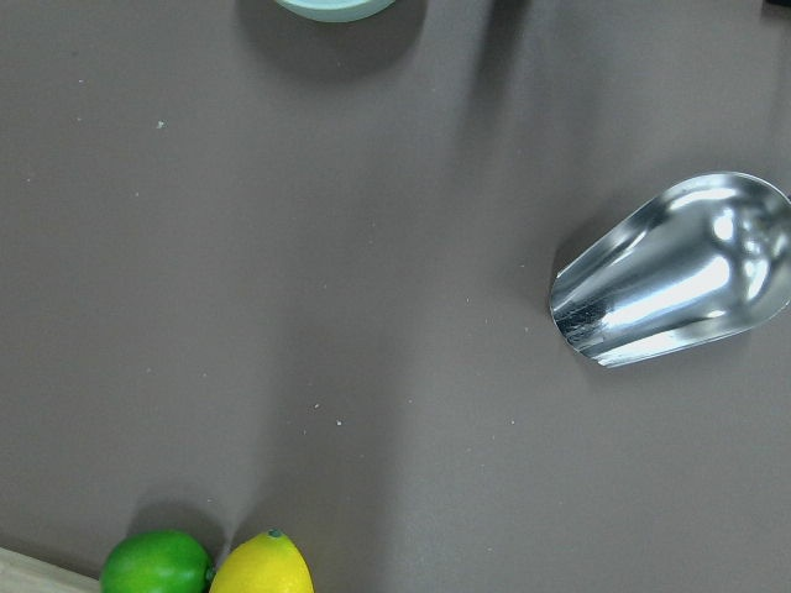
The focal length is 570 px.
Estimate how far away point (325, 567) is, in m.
0.388
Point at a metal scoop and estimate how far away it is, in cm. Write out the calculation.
Location: (674, 273)
Opposite edges: (654, 198), (695, 346)
Span in the image = √((695 − 654)² + (346 − 198)²) = 154 px
Real span ≈ 9.5 cm
Depth = focal length × real span ÷ span in the image = 570 × 9.5 ÷ 154 = 35.2 cm
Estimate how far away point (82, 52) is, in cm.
41.1
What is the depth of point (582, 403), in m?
0.375
